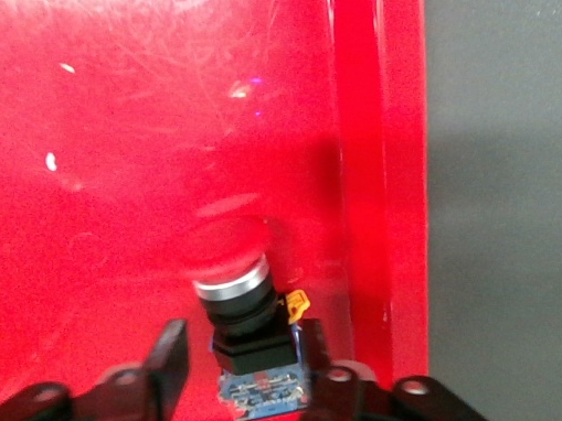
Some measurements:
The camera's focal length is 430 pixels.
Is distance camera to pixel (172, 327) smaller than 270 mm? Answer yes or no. yes
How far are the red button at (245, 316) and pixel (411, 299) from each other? about 60 mm
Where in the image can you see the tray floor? (136, 151)
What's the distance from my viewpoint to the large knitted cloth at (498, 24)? I can't spot any large knitted cloth.
